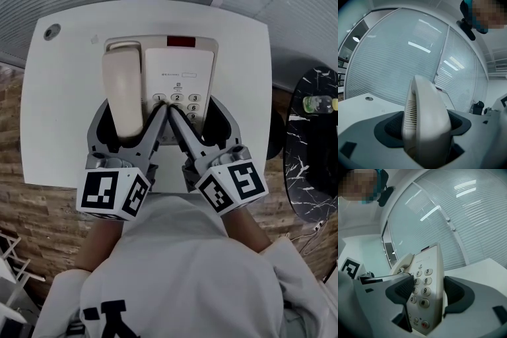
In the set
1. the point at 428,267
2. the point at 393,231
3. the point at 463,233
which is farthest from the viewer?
the point at 393,231

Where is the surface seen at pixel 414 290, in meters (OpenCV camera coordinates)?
(-0.018, 0.077, 0.089)

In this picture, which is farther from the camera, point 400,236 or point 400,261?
point 400,236

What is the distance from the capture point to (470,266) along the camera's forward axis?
26.7cm

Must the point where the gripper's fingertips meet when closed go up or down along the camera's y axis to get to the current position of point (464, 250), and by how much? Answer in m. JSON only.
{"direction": "up", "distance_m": 0.073}

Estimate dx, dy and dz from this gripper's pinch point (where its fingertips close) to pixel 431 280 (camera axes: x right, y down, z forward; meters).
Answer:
(0.008, -0.003, -0.027)

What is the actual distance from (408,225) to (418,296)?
0.771 metres

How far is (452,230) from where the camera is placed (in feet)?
1.104

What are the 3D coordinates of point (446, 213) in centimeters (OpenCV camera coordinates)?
(20.1, -35.4, 33.5)

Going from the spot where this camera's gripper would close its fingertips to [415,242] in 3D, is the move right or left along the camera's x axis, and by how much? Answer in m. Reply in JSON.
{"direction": "left", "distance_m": 0.093}

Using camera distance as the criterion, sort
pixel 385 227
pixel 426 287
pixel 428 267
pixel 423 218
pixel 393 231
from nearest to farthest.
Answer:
1. pixel 426 287
2. pixel 428 267
3. pixel 423 218
4. pixel 393 231
5. pixel 385 227

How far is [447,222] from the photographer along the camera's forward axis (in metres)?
0.345

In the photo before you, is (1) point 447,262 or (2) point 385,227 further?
(2) point 385,227

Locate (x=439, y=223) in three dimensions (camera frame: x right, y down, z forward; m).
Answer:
(0.151, -0.283, 0.408)

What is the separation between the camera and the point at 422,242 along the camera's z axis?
56.1cm

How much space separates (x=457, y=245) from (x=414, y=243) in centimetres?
49.8

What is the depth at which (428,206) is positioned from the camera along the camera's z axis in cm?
41.7

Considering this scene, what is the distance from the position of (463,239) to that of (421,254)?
391mm

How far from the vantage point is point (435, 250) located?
0.115 m

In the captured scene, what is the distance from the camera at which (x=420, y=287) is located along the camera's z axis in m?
0.086

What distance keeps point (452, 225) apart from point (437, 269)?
412 mm

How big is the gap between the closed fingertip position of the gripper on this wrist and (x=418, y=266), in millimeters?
30

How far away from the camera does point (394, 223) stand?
2.869ft

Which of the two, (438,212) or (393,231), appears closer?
(438,212)

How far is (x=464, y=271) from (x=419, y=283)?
356 mm

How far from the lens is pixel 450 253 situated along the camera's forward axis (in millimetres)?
406

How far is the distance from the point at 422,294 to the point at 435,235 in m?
0.473
